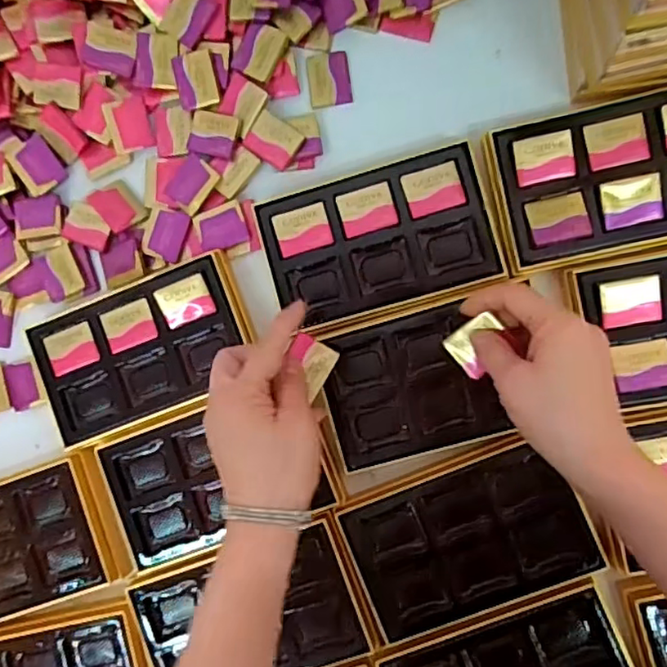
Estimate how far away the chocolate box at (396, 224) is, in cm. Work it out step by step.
Edge pixels: (271, 275), (487, 208)
Real size ≈ 16.4 cm
Apparent size = √((487 - 271)² + (275 - 208)²) = 226 px
Focal length ≈ 610 px
Depth = focal length · real size / apparent size = 610 · 16.4 / 226 = 44.3 cm
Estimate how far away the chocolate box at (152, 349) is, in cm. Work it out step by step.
Edge pixels: (43, 388), (243, 309)
Real size ≈ 16.2 cm
Apparent size = √((243 - 43)² + (388 - 309)²) = 215 px
Depth = focal length · real size / apparent size = 610 · 16.2 / 215 = 46.0 cm
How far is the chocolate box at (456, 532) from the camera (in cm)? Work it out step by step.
Edge pixels: (364, 582), (577, 501)
Real size ≈ 16.1 cm
Apparent size = √((577 - 364)² + (582 - 501)²) = 228 px
Depth = focal length · real size / apparent size = 610 · 16.1 / 228 = 43.1 cm
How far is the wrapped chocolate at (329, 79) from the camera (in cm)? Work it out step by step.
Edge pixels: (326, 53), (332, 106)
Real size ≈ 4.1 cm
Apparent size = √((332 - 326)² + (106 - 53)²) = 53 px
Depth = focal length · real size / apparent size = 610 · 4.1 / 53 = 47.2 cm
